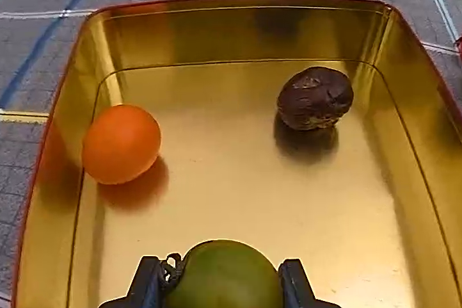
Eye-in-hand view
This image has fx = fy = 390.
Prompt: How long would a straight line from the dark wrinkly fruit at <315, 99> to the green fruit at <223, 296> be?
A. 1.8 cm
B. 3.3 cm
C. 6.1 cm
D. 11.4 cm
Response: D

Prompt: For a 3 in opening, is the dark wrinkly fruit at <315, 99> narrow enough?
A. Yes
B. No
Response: A

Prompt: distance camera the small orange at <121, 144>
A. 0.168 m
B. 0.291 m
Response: A

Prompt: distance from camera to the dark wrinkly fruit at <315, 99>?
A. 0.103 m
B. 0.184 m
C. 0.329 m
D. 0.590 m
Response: B

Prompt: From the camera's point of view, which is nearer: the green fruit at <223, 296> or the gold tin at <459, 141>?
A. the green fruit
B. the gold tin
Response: A

